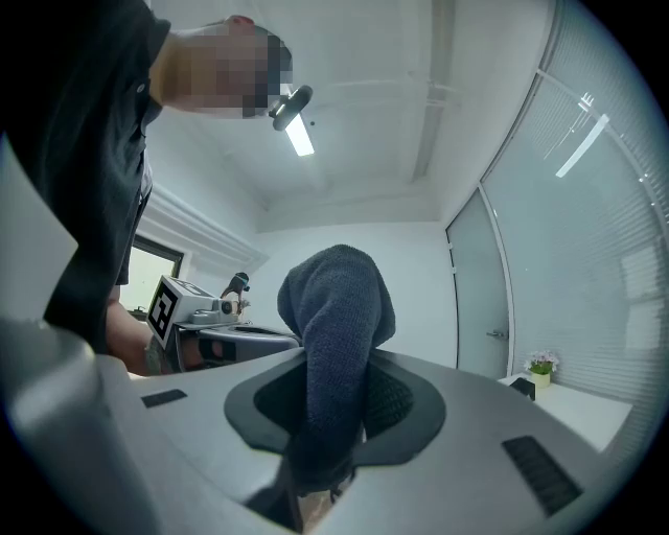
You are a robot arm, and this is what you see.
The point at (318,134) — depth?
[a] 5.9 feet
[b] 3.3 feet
[a] 5.9 feet
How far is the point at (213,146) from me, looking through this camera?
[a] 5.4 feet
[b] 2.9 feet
[a] 5.4 feet
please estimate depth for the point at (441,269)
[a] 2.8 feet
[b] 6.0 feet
[b] 6.0 feet
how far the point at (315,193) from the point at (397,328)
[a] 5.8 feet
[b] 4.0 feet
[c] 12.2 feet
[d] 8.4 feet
[d] 8.4 feet
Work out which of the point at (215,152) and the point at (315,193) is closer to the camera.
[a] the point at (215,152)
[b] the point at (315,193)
[a] the point at (215,152)
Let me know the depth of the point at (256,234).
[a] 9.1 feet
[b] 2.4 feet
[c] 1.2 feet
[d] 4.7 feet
[a] 9.1 feet
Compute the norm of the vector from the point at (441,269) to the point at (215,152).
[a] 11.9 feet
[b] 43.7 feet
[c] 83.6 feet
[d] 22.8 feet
[a] 11.9 feet
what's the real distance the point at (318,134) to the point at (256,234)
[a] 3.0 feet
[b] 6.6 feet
[b] 6.6 feet
